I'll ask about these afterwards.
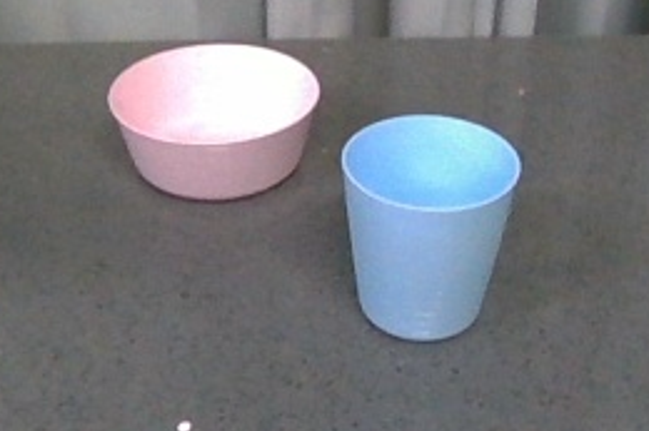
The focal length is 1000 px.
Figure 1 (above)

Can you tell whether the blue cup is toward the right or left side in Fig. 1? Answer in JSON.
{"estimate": "right"}
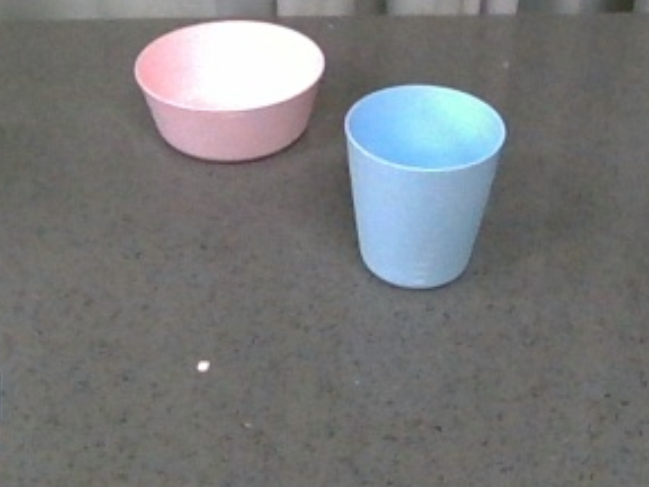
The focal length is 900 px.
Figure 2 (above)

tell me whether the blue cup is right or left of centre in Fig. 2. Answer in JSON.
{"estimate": "right"}
